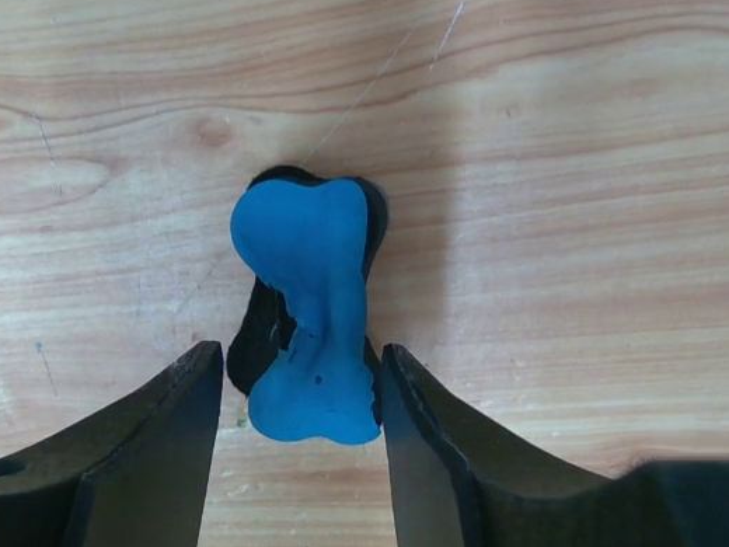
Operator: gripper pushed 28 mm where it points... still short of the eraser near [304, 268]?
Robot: No.
